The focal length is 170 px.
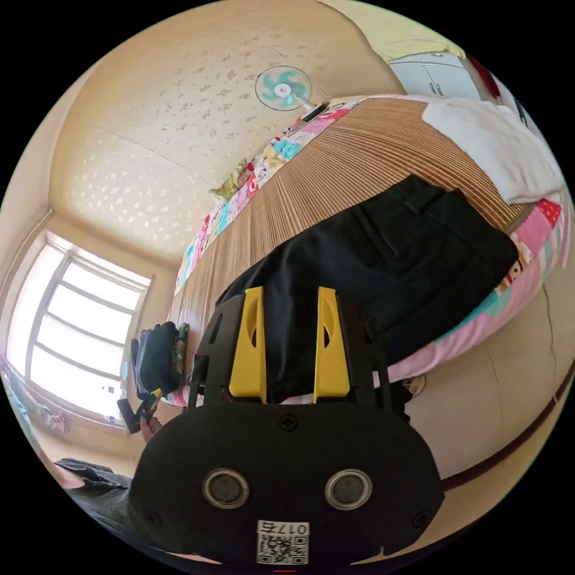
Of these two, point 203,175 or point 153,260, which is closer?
point 203,175

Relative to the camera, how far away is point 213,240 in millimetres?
1240

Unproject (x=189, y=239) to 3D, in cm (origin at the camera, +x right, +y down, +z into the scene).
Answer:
(-137.5, -76.3, 204.3)

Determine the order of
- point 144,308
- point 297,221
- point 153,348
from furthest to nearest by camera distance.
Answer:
point 144,308 > point 153,348 > point 297,221

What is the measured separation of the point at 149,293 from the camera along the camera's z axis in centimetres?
195.4

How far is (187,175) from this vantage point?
4.386 ft

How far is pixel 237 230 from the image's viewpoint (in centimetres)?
90.7

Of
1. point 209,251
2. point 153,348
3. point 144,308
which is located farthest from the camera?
point 144,308

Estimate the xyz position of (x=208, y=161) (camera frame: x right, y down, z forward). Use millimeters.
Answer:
(-806, -1351, 1278)

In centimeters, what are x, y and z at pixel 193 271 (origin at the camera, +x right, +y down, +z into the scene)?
(-82.9, -20.2, 133.6)

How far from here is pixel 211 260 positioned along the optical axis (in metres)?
1.042

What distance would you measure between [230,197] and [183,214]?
0.800m

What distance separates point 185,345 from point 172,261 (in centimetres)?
201.4

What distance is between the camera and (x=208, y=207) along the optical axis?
67.90 inches

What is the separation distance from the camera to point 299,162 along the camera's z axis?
2.310 ft

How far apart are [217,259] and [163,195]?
1.433m

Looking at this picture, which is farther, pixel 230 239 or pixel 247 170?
pixel 247 170

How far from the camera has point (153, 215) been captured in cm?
158.1

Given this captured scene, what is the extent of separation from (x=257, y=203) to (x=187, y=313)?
86.9 centimetres

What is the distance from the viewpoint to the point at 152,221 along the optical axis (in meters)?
1.635

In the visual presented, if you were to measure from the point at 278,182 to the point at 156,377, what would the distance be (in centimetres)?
123.0

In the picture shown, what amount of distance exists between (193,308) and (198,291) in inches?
4.77
